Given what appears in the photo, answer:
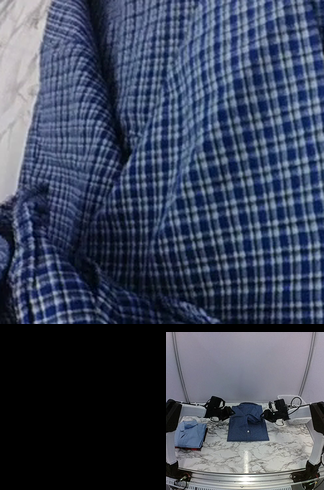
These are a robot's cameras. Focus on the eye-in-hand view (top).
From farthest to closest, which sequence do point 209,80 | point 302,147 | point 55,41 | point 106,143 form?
point 55,41, point 106,143, point 209,80, point 302,147

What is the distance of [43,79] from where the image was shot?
0.28m

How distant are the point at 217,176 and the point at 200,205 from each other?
12mm

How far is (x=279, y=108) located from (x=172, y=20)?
0.09 m

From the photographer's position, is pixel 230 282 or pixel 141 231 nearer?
pixel 230 282

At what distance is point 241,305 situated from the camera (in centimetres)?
14.0

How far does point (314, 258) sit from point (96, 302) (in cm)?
6.9

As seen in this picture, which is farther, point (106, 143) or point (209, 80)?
point (106, 143)

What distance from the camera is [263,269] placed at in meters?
0.14

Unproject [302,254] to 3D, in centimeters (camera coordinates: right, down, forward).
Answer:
(4.4, 2.9, 12.9)

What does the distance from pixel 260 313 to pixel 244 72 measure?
3.25 inches

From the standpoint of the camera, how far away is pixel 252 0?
15.3 cm

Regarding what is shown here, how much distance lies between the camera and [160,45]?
0.683 feet

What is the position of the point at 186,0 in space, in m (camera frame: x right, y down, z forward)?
(0.010, -0.078, 0.201)

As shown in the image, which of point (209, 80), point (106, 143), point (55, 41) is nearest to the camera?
point (209, 80)

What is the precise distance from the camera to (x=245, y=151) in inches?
5.73

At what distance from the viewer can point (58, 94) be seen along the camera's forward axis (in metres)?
0.26

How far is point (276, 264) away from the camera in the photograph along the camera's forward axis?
135 mm

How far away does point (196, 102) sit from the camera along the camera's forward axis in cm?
16.1

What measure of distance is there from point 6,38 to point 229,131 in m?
0.41

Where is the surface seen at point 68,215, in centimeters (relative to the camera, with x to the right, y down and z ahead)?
(-4.8, 2.6, 21.7)

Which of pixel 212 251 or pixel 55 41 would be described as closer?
pixel 212 251

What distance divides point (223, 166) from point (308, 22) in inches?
2.29
